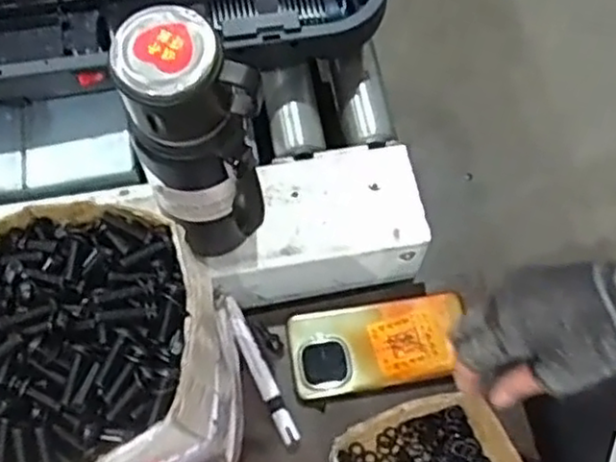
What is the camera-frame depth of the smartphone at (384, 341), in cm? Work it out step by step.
Opposite edges: (287, 343), (460, 315)
True size across the view ~ 16.0 cm
Apparent size = sqrt((460 - 287)**2 + (343 - 315)**2) = 175 px
Focal length ~ 700 px
Depth = focal length * true size / apparent size = 700 * 16.0 / 175 = 64.0 cm
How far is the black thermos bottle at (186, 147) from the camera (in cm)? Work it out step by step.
Opposite edges: (153, 6), (230, 253)
True size across the view ~ 18.4 cm
Apparent size = sqrt((230 - 153)**2 + (253 - 6)**2) = 259 px
Depth = focal length * true size / apparent size = 700 * 18.4 / 259 = 49.7 cm
